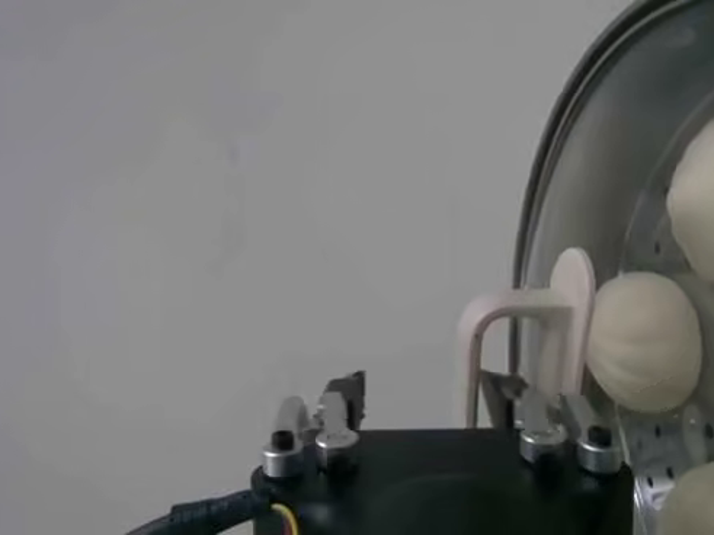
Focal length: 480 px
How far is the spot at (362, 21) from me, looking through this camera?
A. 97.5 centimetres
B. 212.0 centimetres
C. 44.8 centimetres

C

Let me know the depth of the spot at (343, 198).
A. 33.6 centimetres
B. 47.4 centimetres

B

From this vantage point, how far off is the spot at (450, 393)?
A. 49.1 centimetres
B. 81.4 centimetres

A

